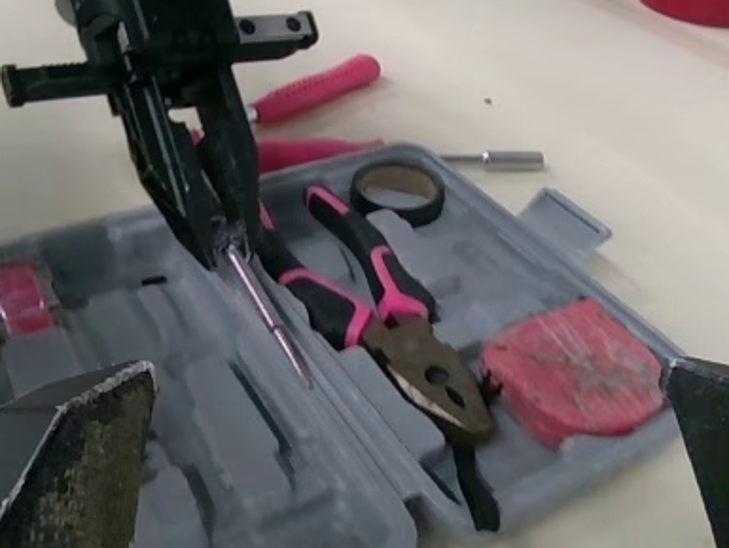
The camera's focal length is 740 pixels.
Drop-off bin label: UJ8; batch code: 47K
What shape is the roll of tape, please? Round, like a ring
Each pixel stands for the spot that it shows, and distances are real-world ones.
If I drew a straight line from the point at column 281, row 344 to the point at column 508, row 340, how long would it be? 8.3 centimeters
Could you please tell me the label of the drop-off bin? The drop-off bin label is UJ8.
Please compute the straight-line distance between the black tape roll located at column 396, row 184 and the pink tool handle located at column 311, row 80. 12.8 centimeters
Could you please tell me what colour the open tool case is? The open tool case is grey.
Is the gap between the camera and the point at column 281, row 344 smaller than 18 centimeters? True or false? False
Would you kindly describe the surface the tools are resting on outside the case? They are resting on a plain, cream-coloured surface.
